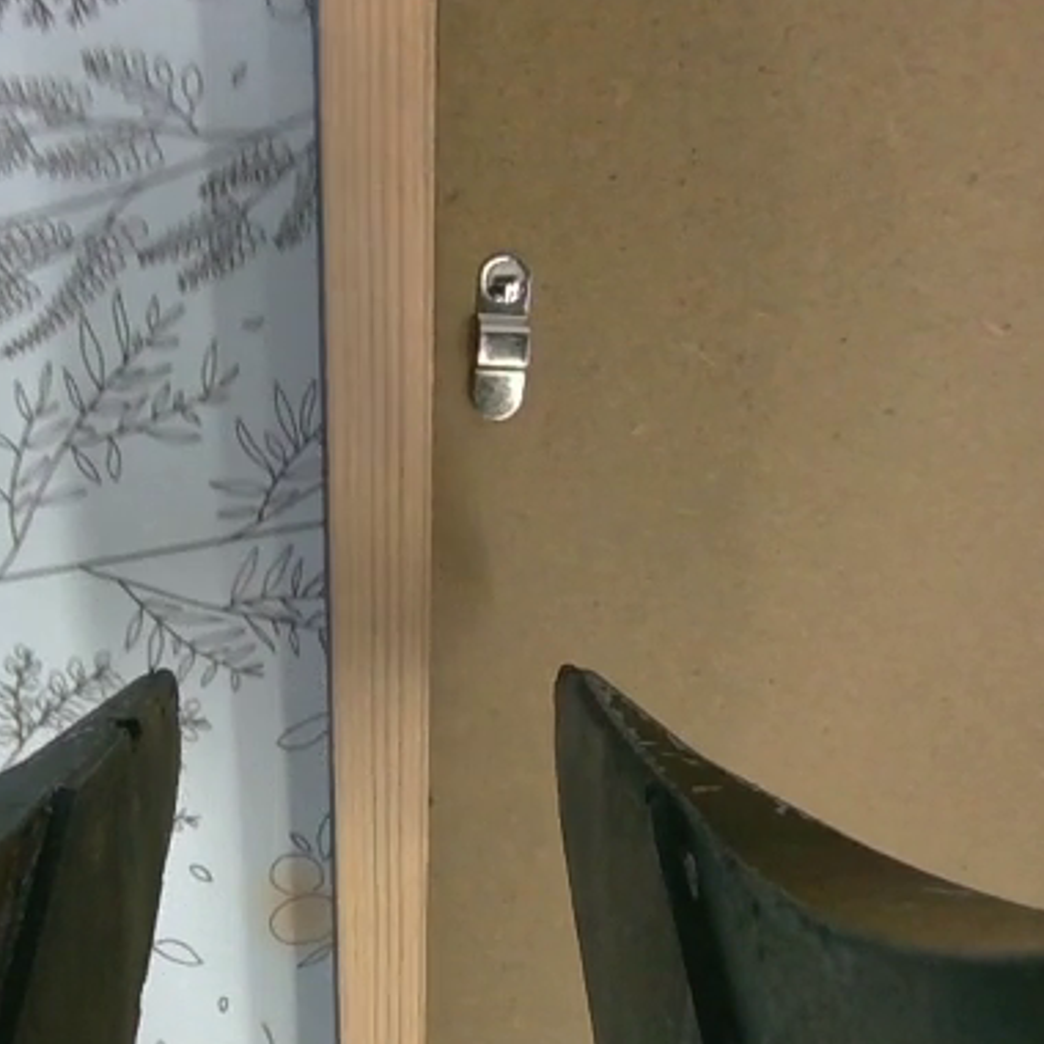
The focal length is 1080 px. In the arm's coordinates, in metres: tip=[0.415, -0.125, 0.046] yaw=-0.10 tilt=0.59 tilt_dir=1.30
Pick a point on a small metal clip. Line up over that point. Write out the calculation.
Small metal clip: at (506, 287)
Going straight down, the gripper lands at: (355, 664)
Offset right in the picture ≈ 0.025 m
Offset up in the picture ≈ 0.055 m
Picture right, in the arm's axes = (cos(yaw), sin(yaw)) = (cos(-0.10), sin(-0.10)) = (0.995, -0.100)
Picture up, in the arm's axes = (-sin(yaw), cos(yaw)) = (0.100, 0.995)
Move = offset right × picture right + offset up × picture up = 0.025 × (0.995, -0.100) + 0.055 × (0.100, 0.995) = (0.030, 0.052) m
Target = tip + move = (0.415, -0.125) + (0.030, 0.052) = (0.445, -0.073) m
Distance to move = √(0.030² + 0.052²) = 0.060 m
Lined up before the move (within 0.02 m)? 0.060 ≥ 0.02, so no
